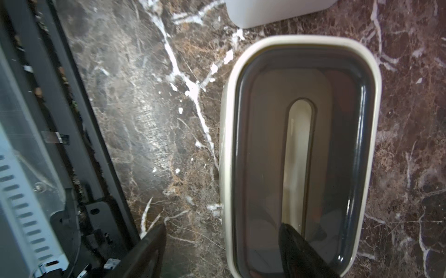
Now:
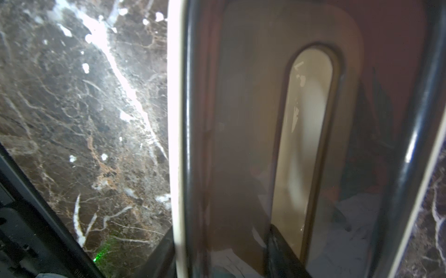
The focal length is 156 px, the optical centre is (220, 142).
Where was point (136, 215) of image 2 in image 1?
[190, 218]
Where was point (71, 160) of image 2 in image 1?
[153, 171]
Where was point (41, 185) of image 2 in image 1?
[127, 187]
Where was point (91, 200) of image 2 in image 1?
[159, 202]
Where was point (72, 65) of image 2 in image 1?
[172, 108]
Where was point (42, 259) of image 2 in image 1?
[114, 246]
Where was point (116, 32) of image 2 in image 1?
[205, 91]
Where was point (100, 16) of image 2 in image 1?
[197, 81]
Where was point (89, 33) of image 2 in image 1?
[188, 90]
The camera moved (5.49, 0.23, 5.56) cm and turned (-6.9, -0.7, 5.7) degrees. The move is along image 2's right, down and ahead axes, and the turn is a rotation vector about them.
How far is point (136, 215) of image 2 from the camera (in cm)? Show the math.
Same point in image 1: (190, 218)
Lens distortion: small, but non-square pixels can throw off triangulation
Depth ≈ 15.6 cm
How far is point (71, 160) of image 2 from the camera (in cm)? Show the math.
Same point in image 1: (153, 171)
Lens distortion: small
Without the rotation = (153, 171) rotated by (6.9, 0.7, -5.7) degrees = (159, 158)
Shift in x = 159 - 71 = 88 px
Pixels from centre = 159 - 220 = -61 px
Depth = (focal length · move right - pixels from centre · move ahead) / shift = (156 · 5.49 - (-61) · 5.56) / 88 = (856.44 - (-339.16)) / 88 = 1195.6 / 88 = 13.6 cm
